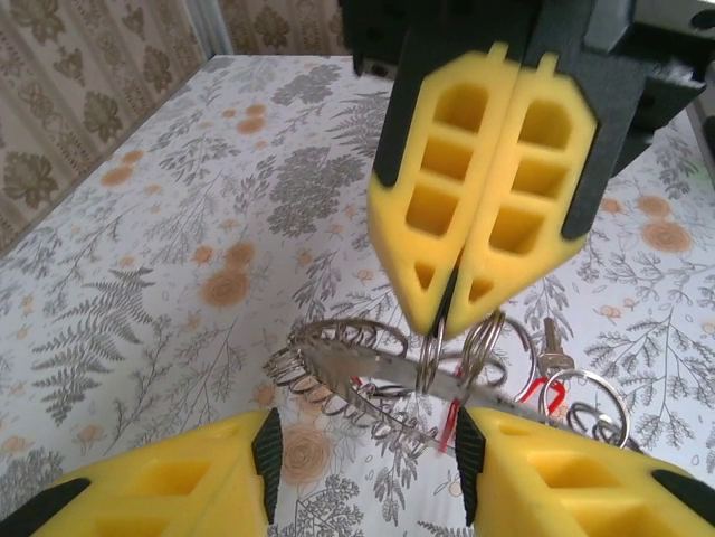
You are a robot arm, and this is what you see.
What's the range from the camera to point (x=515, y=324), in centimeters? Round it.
33 cm

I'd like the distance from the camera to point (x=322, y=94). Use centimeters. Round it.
62 cm

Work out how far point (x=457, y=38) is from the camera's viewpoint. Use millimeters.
97 mm

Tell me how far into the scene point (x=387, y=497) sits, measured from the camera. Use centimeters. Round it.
27 cm

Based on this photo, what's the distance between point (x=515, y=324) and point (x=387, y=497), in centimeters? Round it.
16 cm

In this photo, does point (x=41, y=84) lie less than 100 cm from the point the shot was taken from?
yes

